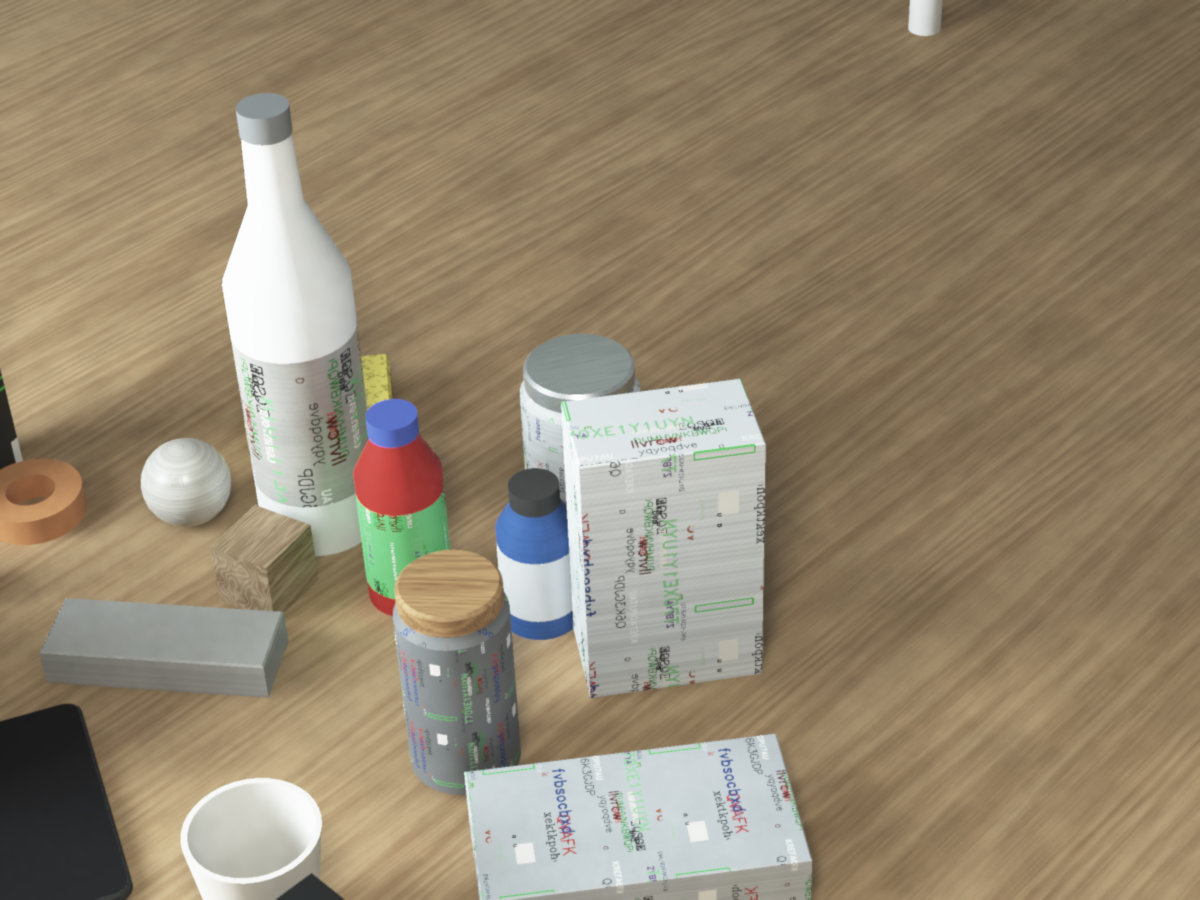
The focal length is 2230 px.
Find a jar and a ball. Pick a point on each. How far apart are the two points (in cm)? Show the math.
Jar: at (456, 668), depth: about 117.4 cm
Ball: at (186, 482), depth: about 139.7 cm
Offset in the image plane: about 20.7 cm
Depth offset = 139.7 - 117.4 = 22.3 cm
Distance = sqrt(offset in the image plane^2 + depth offset^2) = sqrt(20.7^2 + 22.3^2) = 30.4 cm
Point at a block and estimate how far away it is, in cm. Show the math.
Position in the image: (264, 561)
Edge pixels: (256, 505), (271, 610)
Size in pixels = sqrt((271 - 256)^2 + (610 - 505)^2) = 106 px
Physical size: about 6.9 cm
Depth = focal length * physical size / size in pixels = 2230 * 6.9 / 106 = 145.2 cm
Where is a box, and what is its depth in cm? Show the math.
Position in the image: (665, 536)
Edge pixels: (569, 543), (763, 533)
Size in pixels = sqrt((763 - 569)^2 + (543 - 533)^2) = 194 px
Physical size: about 11.0 cm
Depth = focal length * physical size / size in pixels = 2230 * 11.0 / 194 = 126.4 cm
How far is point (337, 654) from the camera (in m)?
1.33
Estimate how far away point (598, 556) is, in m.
1.23
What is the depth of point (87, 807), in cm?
123.1
